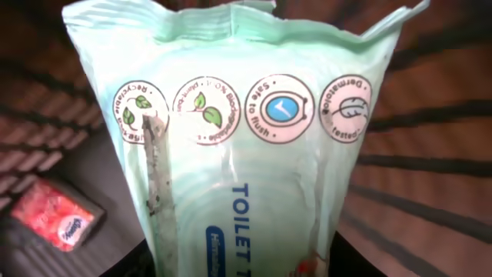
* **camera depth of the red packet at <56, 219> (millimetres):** 261
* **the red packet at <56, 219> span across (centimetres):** 7.5
